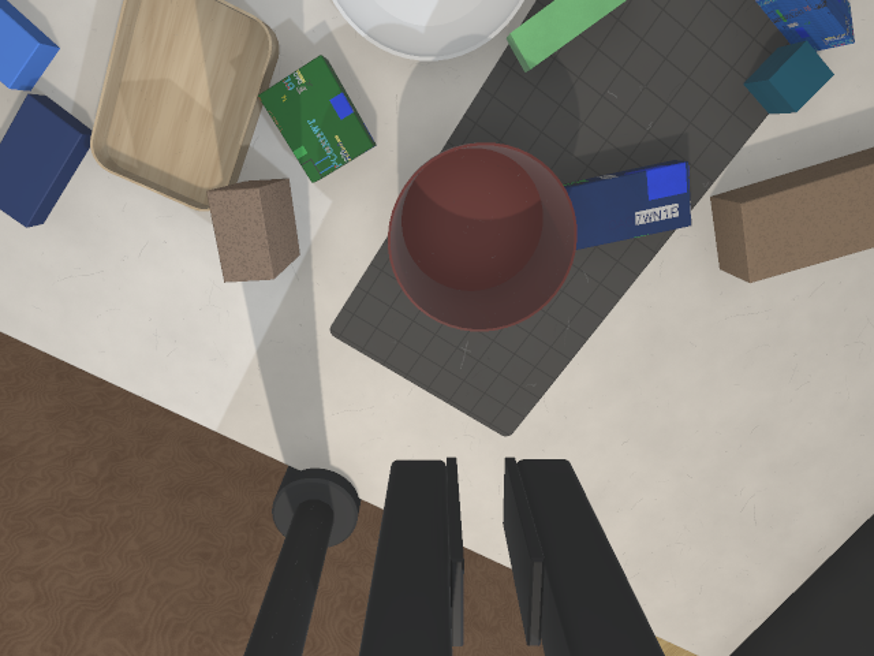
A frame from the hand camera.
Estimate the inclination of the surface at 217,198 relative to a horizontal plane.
2°
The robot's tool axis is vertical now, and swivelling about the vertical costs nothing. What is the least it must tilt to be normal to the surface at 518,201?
0°
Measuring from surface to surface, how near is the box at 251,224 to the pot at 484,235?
0.089 m
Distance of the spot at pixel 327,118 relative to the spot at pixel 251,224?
0.106 m
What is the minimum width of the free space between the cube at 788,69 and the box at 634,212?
0.078 m
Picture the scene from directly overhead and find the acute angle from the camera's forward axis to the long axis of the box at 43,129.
43°
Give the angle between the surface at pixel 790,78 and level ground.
0°
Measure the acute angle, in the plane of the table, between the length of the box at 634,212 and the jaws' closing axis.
12°
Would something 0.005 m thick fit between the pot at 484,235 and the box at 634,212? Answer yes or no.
yes
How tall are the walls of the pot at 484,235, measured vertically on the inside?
0.096 m
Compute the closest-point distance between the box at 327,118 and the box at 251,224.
0.022 m
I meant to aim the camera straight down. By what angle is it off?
20°
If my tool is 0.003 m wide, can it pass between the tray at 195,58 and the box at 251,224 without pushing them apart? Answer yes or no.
yes
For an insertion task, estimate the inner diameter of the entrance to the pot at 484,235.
0.134 m
